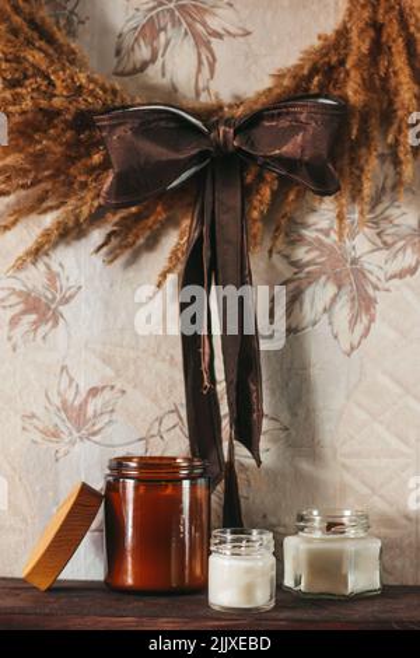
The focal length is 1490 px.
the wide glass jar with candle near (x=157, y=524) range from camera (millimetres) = 1209
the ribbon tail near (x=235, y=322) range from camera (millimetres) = 1277
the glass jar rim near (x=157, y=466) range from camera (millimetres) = 1225
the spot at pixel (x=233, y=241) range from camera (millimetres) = 1272
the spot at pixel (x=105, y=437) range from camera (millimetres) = 1308
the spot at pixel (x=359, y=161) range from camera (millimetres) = 1286
